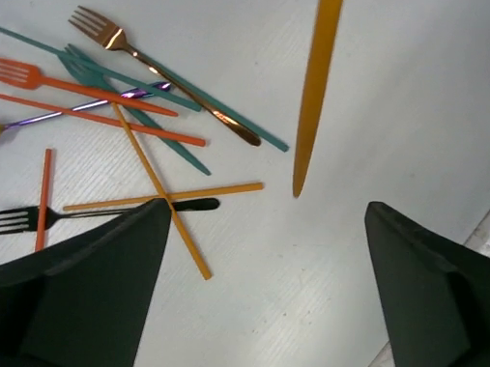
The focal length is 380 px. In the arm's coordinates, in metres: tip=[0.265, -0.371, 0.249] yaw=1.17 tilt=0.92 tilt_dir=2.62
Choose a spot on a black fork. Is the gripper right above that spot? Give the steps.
Black fork: at (19, 219)
Going straight down, the gripper lands at: (240, 189)
Gap right in the picture ~ -0.202 m
Gap up in the picture ~ -0.029 m
Picture right, in the arm's axes = (cos(yaw), sin(yaw)) = (cos(1.17), sin(1.17)) = (0.390, 0.921)
Picture up, in the arm's axes = (-sin(yaw), cos(yaw)) = (-0.921, 0.390)
Move = gap right * picture right + gap up * picture up = -0.202 * (0.390, 0.921) + (-0.029) * (-0.921, 0.390) = (-0.052, -0.197) m
New position = tip + move = (0.265, -0.371) + (-0.052, -0.197) = (0.213, -0.568) m
Distance to move = sqrt((-0.052)**2 + (-0.197)**2) = 0.204 m
Lined up (within 0.02 m)? 0.204 >= 0.02, so no
